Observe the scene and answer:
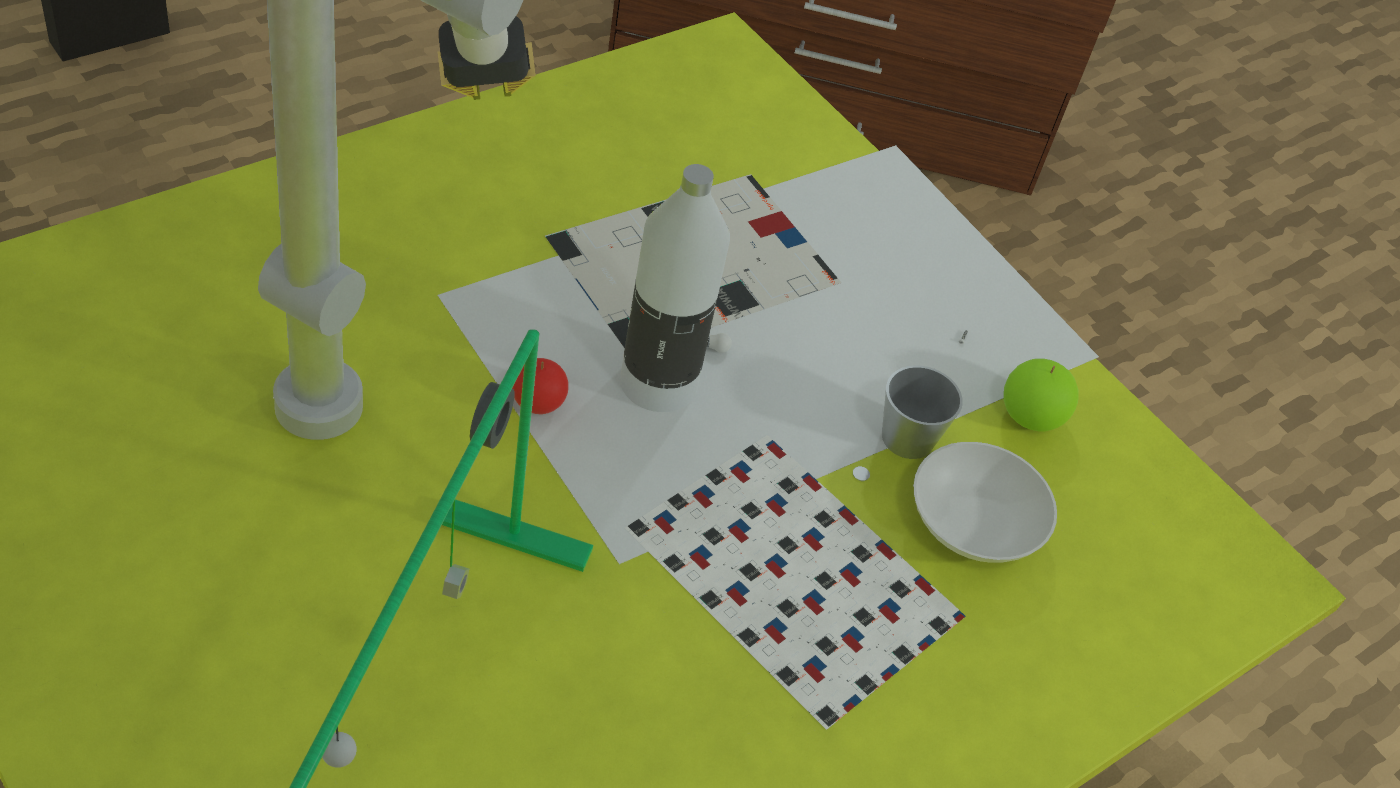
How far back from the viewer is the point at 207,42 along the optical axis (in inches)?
120.81

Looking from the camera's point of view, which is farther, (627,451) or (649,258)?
(627,451)

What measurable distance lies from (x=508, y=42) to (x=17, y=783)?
0.810 metres

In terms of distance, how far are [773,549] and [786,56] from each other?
1549 mm

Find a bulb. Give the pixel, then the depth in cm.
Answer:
(719,342), 181.4 cm

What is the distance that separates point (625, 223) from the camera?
1.947 meters

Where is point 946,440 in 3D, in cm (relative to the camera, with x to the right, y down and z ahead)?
(27.8, 5.2, 179.3)

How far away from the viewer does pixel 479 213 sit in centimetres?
192.3

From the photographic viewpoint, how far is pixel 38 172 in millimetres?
2778

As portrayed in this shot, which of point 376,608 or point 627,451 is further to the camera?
point 627,451

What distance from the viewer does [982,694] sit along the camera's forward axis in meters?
1.581

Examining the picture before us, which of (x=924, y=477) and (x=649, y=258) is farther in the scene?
(x=924, y=477)

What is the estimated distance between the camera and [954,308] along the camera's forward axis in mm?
1933

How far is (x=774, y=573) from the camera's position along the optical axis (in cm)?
163.9

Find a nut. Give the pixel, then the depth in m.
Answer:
[455, 581], 1.353 m

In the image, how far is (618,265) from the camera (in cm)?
189.8

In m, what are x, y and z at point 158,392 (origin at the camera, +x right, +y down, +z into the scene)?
(-0.571, -0.002, 1.677)

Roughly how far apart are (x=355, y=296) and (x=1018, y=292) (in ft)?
2.750

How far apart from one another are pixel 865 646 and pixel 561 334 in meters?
0.505
